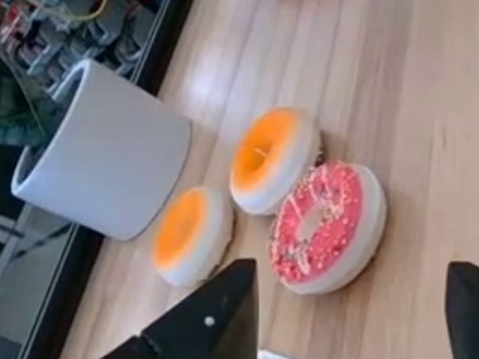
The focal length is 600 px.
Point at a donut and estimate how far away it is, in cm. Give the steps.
Position in the image: (330, 221)
Endpoints: (296, 293), (360, 165)
Size in pixels = √((360 - 296)² + (293 - 165)²) = 143 px
Actual size ≈ 4.7 cm
Depth = focal length · actual size / size in pixels = 600 · 4.7 / 143 = 19.7 cm
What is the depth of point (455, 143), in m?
0.19
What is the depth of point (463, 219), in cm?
17.7
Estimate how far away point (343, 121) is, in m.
0.25
